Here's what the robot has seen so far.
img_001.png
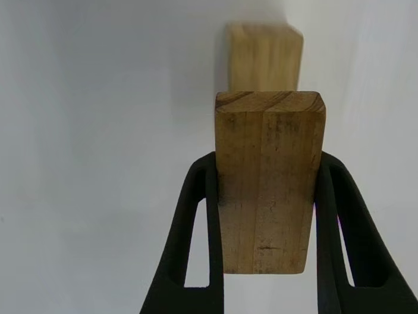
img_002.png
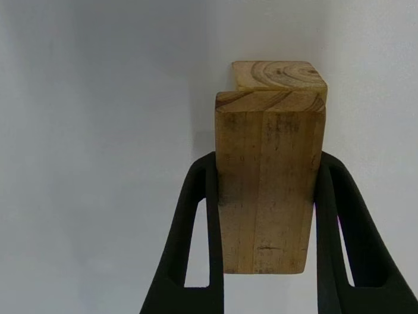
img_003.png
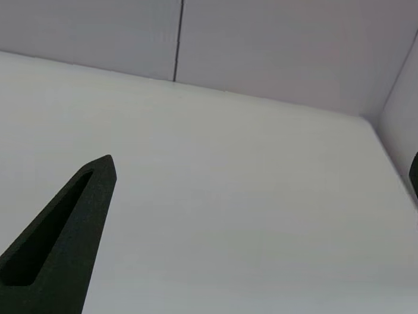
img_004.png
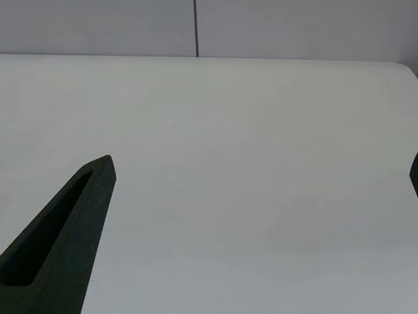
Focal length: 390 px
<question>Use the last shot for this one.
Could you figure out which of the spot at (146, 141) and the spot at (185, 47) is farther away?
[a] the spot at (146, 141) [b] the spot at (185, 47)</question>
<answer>b</answer>
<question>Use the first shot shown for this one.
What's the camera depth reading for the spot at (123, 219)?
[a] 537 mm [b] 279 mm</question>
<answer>b</answer>
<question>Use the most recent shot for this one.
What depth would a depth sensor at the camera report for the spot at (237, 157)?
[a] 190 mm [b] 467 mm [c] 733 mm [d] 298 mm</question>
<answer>b</answer>
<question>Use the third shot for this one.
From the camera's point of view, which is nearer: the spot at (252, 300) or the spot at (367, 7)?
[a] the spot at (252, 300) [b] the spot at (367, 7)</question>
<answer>a</answer>
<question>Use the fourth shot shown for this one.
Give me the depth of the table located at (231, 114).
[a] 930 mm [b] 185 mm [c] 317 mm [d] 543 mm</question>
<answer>d</answer>
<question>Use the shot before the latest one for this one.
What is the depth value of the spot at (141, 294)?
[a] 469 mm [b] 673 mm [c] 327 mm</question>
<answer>c</answer>
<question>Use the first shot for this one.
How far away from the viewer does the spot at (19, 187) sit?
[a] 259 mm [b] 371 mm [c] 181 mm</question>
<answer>a</answer>
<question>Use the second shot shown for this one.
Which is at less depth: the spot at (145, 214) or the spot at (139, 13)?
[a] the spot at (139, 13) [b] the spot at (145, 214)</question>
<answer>a</answer>
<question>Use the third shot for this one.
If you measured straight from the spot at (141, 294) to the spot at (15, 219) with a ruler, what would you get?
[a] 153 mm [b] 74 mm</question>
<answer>a</answer>
